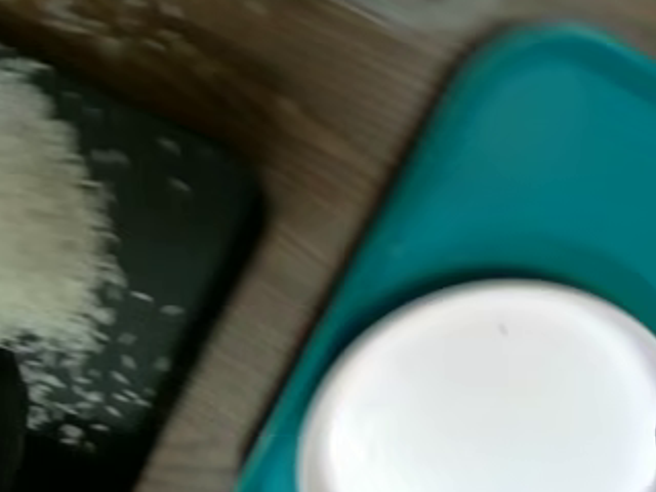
Is it a move to the right to line the TCP up with the round white plate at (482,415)? Reply YES or NO. -> YES
Quick one: is the teal tray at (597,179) leftward of the tool tip? Reply YES or NO. -> NO
How far is the round white plate from the tool's pointing line, up or down, in the wrist camera image? Measure in millimeters. -> down 182
How much further along its pointing direction must the tool tip go to reach the level of the round white plate? Measure in millimeters. Leave out the unit. -> 161
How far should the end effector advance along its axis to be level with the teal tray? Measure in millimeters. Leave out the unit. -> 196
